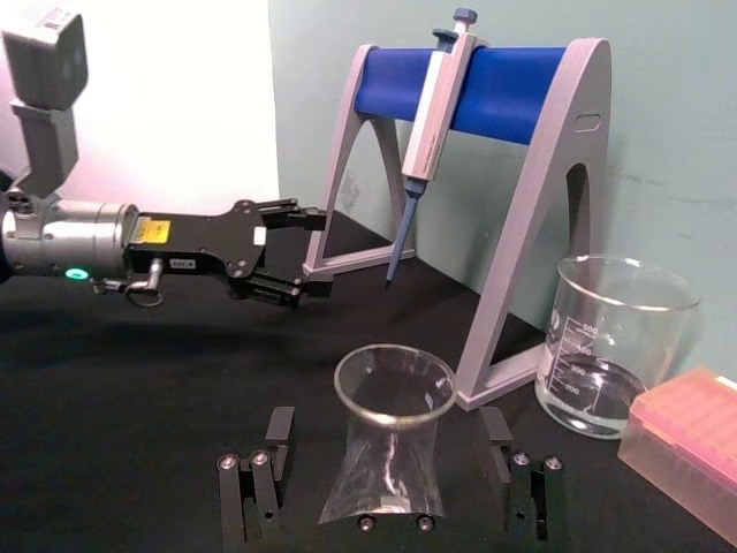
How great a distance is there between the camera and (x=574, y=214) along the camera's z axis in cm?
36.9

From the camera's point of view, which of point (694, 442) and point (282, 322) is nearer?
point (694, 442)

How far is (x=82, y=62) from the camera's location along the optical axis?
0.257 m

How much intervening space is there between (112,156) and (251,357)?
0.711 meters

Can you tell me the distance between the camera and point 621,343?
30.8 centimetres

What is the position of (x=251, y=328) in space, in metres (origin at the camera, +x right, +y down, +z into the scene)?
(-0.116, 0.053, 0.464)

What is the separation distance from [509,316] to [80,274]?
0.415m

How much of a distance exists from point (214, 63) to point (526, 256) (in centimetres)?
85.4

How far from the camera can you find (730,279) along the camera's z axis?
0.327 metres

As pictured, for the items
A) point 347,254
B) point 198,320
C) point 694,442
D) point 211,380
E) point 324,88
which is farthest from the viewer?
point 324,88

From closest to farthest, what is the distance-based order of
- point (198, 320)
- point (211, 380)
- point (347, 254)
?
point (211, 380)
point (198, 320)
point (347, 254)

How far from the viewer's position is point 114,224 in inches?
12.46

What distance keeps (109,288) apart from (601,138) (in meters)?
0.393

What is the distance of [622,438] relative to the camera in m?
0.321

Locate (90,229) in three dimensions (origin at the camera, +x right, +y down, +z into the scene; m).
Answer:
(-0.191, -0.033, 0.312)

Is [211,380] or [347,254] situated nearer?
[211,380]

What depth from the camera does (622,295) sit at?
1.180 ft

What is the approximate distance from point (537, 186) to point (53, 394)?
0.407 m

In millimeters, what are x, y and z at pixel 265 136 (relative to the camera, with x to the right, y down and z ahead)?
(-231, -324, 1044)

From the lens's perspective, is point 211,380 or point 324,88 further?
point 324,88

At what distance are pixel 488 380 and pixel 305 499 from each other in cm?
17.9

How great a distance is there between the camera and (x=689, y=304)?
11.69 inches

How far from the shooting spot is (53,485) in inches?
11.26
